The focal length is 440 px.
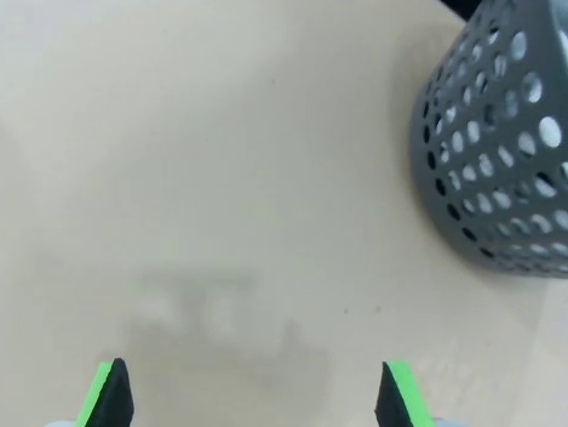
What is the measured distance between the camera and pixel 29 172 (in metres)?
0.282

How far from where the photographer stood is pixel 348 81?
0.351 meters

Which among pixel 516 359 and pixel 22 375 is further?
pixel 516 359

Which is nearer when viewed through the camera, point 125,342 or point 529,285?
point 125,342

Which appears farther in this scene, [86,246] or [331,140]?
[331,140]

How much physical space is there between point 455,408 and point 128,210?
11.78 inches

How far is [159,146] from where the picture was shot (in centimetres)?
30.6

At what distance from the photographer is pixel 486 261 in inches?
12.42

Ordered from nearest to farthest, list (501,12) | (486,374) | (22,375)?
(501,12) → (22,375) → (486,374)

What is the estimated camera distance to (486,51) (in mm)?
215

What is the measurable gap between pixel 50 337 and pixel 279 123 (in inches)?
9.03

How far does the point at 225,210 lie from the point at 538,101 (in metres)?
0.213

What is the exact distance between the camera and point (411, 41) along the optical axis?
1.231 ft

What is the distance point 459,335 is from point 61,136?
0.347 meters

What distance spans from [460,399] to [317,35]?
0.326 m

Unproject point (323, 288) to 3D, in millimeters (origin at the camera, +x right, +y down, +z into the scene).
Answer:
(29, 53, 312)

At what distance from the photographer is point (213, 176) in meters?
0.311

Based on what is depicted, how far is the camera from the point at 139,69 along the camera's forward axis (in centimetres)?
31.5

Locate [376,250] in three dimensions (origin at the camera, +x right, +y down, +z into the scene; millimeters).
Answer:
(70, 27, 326)

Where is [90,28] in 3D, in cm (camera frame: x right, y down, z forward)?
(-15.5, -15.5, 31.4)

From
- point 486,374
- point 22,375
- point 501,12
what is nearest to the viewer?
point 501,12

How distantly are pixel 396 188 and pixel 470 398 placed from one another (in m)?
0.185

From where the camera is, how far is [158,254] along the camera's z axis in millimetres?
292
